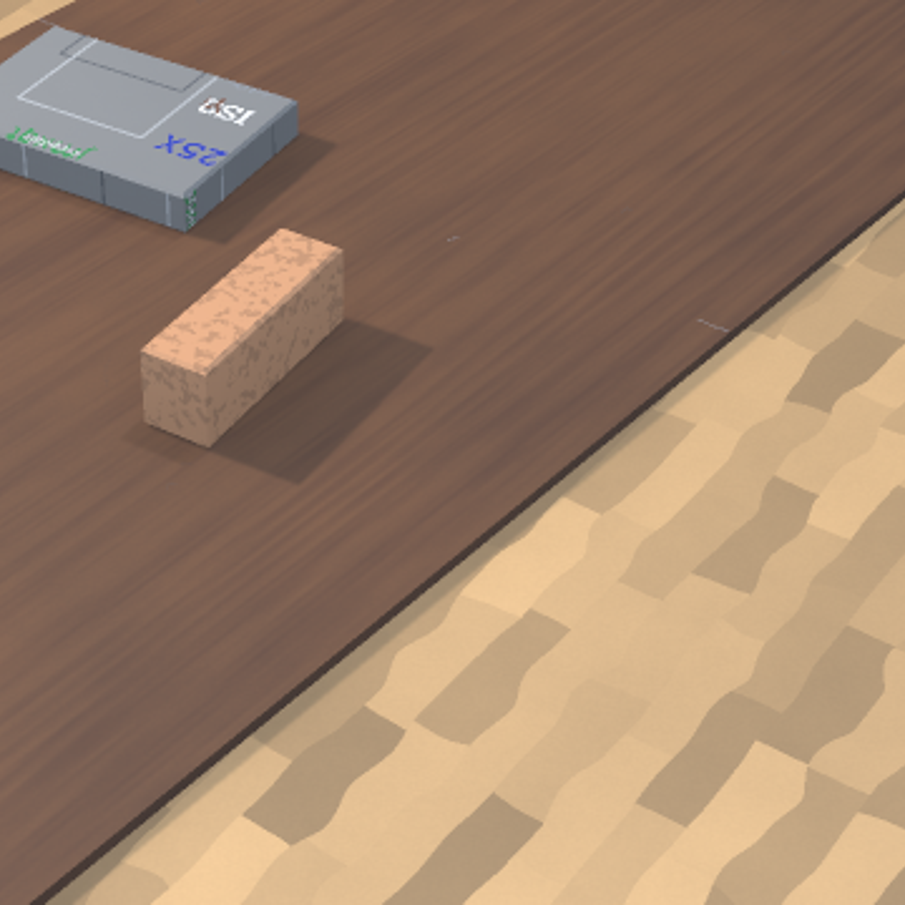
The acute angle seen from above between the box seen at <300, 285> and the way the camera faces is 28°.
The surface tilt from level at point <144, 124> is 0°.
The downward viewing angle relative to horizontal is 39°.
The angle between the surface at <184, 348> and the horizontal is 2°.
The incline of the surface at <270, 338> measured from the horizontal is 89°.
